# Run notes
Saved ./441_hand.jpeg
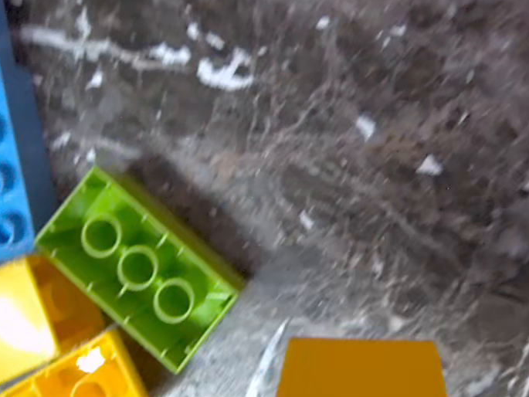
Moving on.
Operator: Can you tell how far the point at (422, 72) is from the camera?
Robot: 190 mm.
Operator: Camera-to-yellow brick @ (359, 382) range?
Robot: 91 mm.
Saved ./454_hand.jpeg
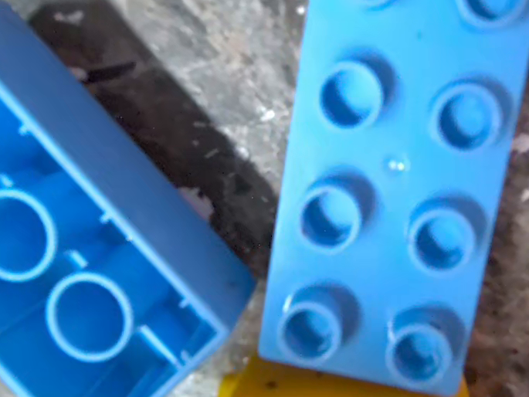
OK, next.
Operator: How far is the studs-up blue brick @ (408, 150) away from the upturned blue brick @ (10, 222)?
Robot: 63 mm.
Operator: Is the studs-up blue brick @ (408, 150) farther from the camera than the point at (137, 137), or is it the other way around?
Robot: The point at (137, 137).
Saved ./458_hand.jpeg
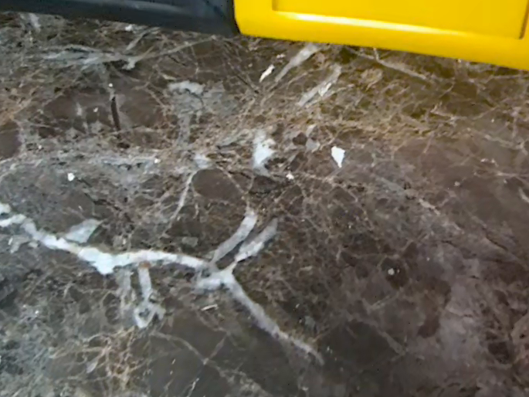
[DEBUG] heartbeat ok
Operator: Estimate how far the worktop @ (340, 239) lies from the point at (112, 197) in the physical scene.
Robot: 93 mm.
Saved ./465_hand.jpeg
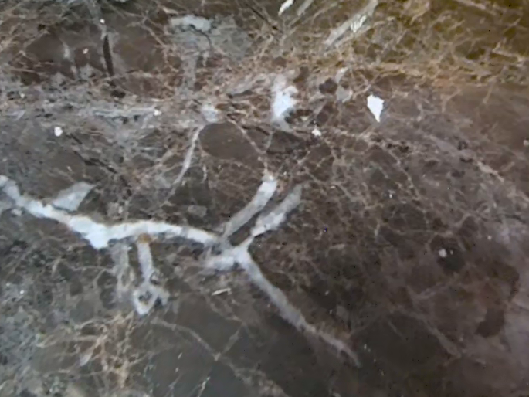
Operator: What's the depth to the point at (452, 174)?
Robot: 146 mm.
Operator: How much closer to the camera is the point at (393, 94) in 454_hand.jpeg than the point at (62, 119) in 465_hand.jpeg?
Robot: 124 mm.
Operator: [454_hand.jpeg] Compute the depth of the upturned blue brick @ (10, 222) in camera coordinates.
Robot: 90 mm.
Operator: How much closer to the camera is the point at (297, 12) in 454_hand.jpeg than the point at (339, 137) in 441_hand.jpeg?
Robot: 106 mm.
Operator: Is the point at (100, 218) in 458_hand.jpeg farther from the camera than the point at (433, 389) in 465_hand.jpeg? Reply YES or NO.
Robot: YES.
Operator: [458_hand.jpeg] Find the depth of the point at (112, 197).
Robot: 221 mm.
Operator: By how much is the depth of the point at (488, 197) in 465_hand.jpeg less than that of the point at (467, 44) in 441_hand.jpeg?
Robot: 45 mm.
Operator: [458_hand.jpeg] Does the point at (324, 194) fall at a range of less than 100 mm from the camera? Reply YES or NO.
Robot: NO.
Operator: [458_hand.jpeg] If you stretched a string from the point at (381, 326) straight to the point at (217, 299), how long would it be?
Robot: 59 mm.
